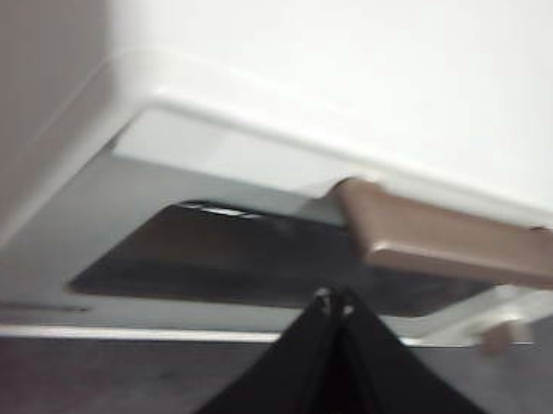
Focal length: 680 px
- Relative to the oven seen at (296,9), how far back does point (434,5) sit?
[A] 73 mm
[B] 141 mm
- A
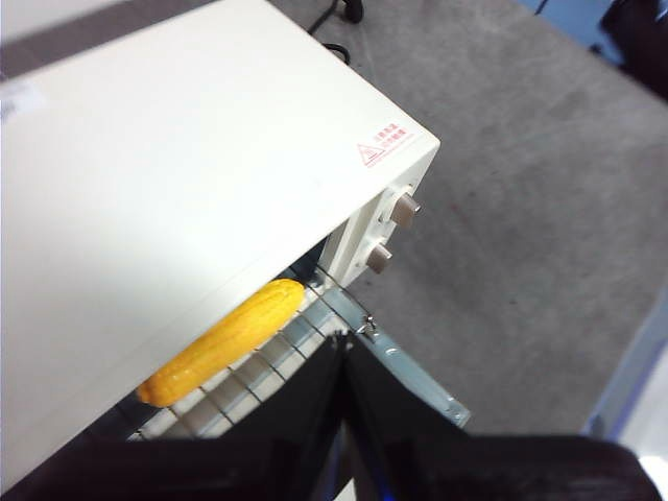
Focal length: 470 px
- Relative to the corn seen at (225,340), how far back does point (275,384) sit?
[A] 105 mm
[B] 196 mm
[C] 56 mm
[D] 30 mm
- A
